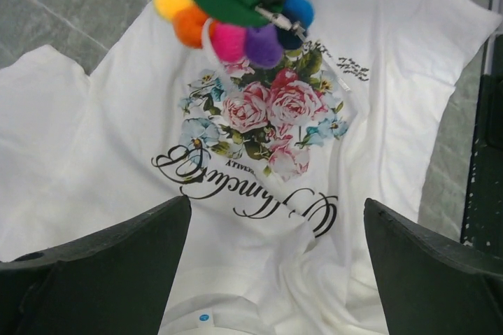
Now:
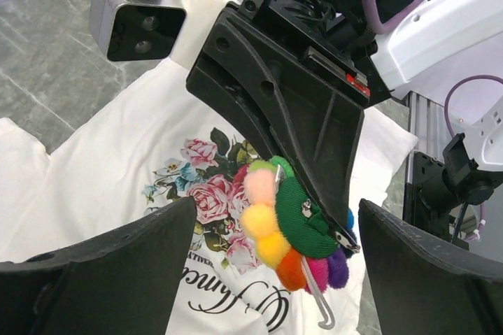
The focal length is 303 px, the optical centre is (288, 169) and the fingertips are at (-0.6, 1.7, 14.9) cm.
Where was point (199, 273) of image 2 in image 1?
[239, 179]
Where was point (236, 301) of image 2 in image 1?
[279, 206]
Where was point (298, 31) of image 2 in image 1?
out of view
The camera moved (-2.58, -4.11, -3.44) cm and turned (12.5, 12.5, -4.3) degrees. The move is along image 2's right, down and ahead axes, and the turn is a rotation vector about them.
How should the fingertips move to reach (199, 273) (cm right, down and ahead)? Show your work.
Same point in image 1: (239, 179)
Lens distortion: small
Corrected for the turn = (239, 179) rotated by (-12.5, -12.5, 4.3) degrees = (161, 243)
Disparity in x = 161 - 199 = -38 px
Pixels from centre = 161 - 288 = -127 px
Depth = (focal length · move right - pixels from centre · move ahead) / disparity = (303 · (-2.58) - (-127) · (-3.44)) / (-38) = (-781.74 - 436.88) / (-38) = -1218.62 / (-38) = 32.1 cm
Right of the camera = (x - centre x) · depth / focal length = (199 - 288) · 32.1 / 303 = -9.4 cm
Down from the camera = (y - centre y) · depth / focal length = (273 - 169) · 32.1 / 303 = 11.0 cm
From the fingertips = (right, down, depth) - fingertips = (-9.4, 11.0, 32.1) - (-0.6, 1.7, 14.9) = (-8.8, 9.3, 17.2) cm
Would closing now pinch that exact spot? no
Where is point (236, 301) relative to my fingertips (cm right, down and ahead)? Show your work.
Same point in image 1: (279, 206)
Lens distortion: small
Corrected for the turn = (279, 206) rotated by (-12.5, -12.5, 4.3) degrees = (203, 275)
Disparity in x = 203 - 236 = -33 px
Pixels from centre = 203 - 288 = -85 px
Depth = (focal length · move right - pixels from centre · move ahead) / disparity = (303 · (-2.58) - (-85) · (-3.44)) / (-33) = (-781.74 - 292.4) / (-33) = -1074.14 / (-33) = 32.5 cm
Right of the camera = (x - centre x) · depth / focal length = (236 - 288) · 32.5 / 303 = -5.6 cm
Down from the camera = (y - centre y) · depth / focal length = (301 - 169) · 32.5 / 303 = 14.2 cm
From the fingertips = (right, down, depth) - fingertips = (-5.6, 14.2, 32.5) - (-0.6, 1.7, 14.9) = (-5.0, 12.5, 17.6) cm
Would closing now pinch that exact spot? no
